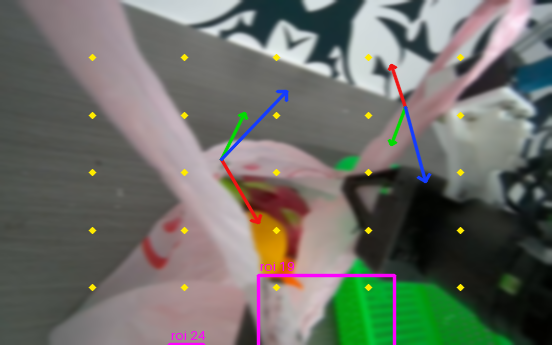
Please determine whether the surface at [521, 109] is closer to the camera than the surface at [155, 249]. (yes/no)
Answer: Yes.
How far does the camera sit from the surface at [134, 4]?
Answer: 463mm.
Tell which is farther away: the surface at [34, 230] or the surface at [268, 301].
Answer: The surface at [34, 230].
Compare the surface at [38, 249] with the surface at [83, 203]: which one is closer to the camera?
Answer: The surface at [38, 249].
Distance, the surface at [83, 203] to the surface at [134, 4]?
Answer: 421mm.
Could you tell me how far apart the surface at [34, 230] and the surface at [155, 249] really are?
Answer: 128mm.
